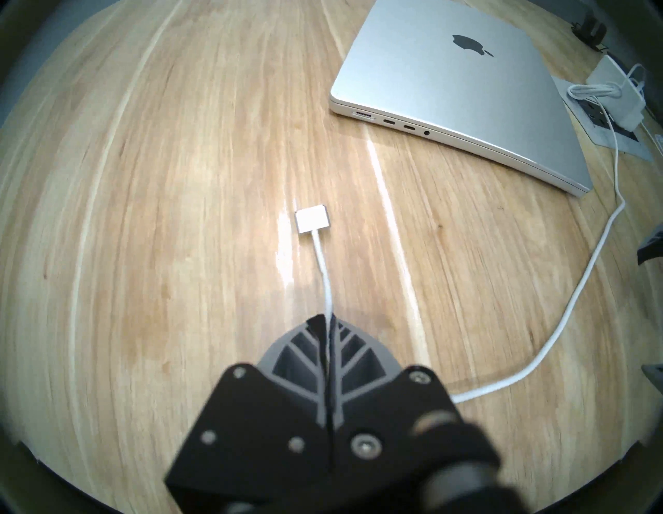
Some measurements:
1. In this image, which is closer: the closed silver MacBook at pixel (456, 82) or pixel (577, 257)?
Pixel (577, 257)
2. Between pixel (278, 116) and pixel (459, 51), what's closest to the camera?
Pixel (278, 116)
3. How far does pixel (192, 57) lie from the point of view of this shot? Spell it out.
Twenty centimetres
